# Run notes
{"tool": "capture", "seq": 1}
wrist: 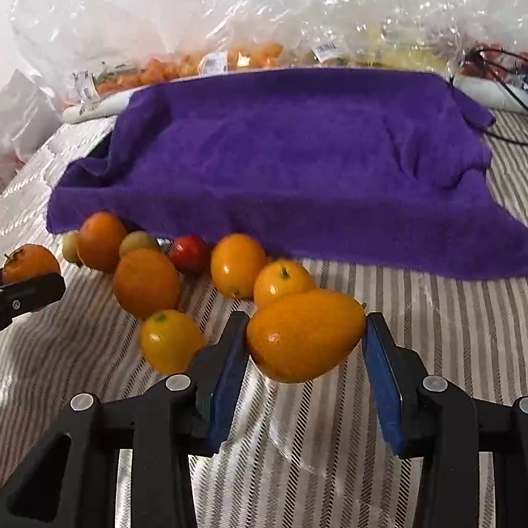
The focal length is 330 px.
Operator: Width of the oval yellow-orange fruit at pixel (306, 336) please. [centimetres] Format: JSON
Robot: {"result_cm": 4.0}
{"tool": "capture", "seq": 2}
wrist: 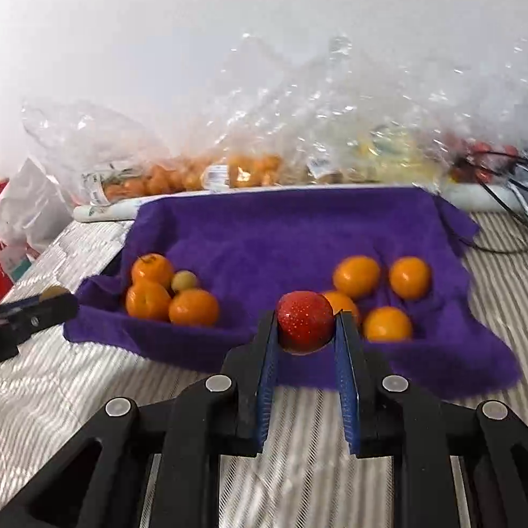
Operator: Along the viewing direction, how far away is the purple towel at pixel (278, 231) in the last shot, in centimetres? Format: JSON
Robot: {"result_cm": 36.2}
